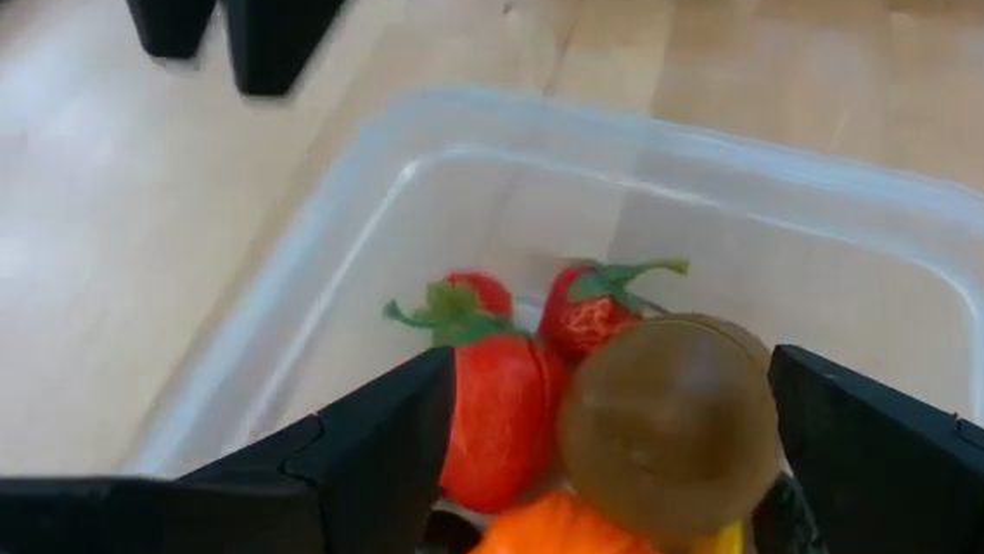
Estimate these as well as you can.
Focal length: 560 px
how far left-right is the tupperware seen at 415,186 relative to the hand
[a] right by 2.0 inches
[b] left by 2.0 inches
b
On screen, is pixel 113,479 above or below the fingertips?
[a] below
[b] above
a
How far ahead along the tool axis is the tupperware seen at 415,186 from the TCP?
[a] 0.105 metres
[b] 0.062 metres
b
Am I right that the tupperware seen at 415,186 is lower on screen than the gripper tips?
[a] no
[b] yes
a
